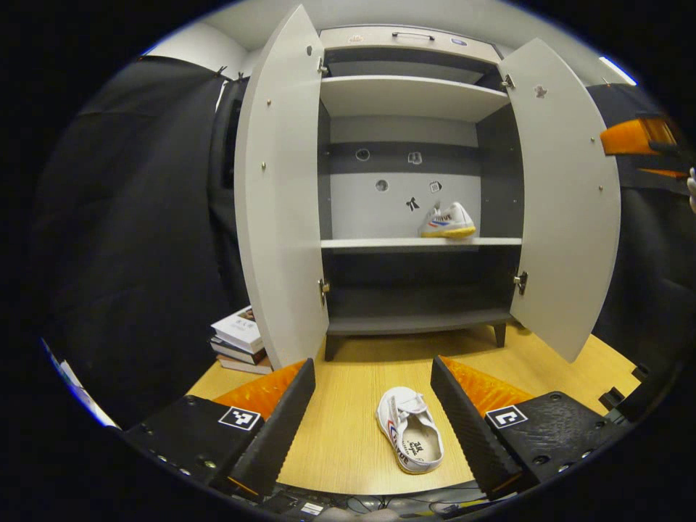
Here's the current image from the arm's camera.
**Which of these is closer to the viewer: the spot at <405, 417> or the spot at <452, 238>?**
spot at <405, 417>

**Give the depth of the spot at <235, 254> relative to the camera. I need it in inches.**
34.6

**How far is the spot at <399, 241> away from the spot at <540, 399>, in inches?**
15.2

